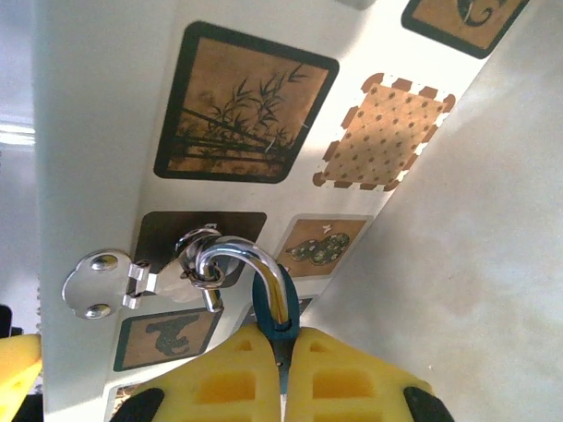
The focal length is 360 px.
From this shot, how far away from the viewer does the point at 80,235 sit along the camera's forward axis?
6.5 cm

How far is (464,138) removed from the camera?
85mm

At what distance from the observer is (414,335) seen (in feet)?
0.317

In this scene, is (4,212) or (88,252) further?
(4,212)

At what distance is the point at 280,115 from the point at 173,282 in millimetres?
44

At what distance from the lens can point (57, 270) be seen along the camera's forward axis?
6.8cm

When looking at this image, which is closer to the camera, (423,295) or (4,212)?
(423,295)

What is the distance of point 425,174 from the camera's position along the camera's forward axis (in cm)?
9.4

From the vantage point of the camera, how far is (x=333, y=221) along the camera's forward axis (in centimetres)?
10.1

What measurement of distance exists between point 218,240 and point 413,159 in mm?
54

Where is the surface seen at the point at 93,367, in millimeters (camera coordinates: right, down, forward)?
(-50, 42, 96)

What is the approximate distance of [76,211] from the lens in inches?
2.42

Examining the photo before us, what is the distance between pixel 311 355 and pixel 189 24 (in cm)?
6.5

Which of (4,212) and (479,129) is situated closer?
(479,129)

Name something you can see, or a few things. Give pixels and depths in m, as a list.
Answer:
- metal hasp (120,282): 0.075 m
- padlock (279,309): 0.084 m

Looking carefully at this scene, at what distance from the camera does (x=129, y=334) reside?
0.091m

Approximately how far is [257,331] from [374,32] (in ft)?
0.227

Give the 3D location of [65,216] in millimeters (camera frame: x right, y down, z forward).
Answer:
(-37, 1, 61)
